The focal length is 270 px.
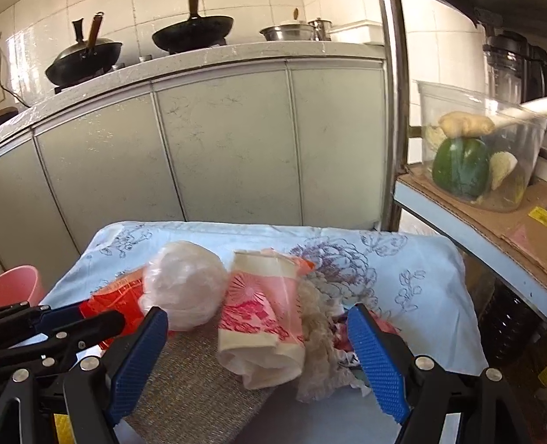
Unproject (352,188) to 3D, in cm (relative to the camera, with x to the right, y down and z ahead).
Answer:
(30.7, -13.2, 101.7)

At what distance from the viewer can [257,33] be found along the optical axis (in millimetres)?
1124

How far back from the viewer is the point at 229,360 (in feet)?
0.446

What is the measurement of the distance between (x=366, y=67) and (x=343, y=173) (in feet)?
1.338

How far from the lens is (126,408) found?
0.059 meters

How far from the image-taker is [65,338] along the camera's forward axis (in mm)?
104

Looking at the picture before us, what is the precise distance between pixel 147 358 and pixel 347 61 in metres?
0.959

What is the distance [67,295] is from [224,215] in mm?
627

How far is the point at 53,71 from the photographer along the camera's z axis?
24.66 inches

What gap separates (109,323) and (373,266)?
259mm

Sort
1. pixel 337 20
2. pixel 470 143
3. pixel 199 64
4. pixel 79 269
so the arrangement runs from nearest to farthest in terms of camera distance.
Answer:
1. pixel 470 143
2. pixel 79 269
3. pixel 199 64
4. pixel 337 20

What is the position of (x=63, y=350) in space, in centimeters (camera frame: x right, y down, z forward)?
(-10.9, 6.6, 9.7)

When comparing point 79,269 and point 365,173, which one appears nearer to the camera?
point 79,269

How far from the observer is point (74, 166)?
63.2 centimetres

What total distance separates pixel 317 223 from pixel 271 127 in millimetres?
416

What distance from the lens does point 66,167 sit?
62.3cm

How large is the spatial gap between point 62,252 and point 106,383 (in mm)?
942

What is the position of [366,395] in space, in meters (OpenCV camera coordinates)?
(0.073, 0.130, 0.166)

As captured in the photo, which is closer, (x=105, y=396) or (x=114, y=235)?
(x=105, y=396)

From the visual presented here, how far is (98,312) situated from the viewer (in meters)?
0.155

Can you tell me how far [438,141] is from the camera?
340mm

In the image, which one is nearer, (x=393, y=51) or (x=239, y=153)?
(x=393, y=51)

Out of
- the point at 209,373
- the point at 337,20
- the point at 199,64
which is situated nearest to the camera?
the point at 209,373
